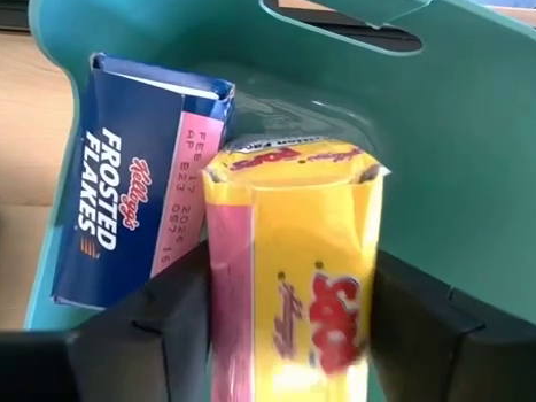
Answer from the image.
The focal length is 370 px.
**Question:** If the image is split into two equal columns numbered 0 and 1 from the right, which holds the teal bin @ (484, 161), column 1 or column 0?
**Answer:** column 0

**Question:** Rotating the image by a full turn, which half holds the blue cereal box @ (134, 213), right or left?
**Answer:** left

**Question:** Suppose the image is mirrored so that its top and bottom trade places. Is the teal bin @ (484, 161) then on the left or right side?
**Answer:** right

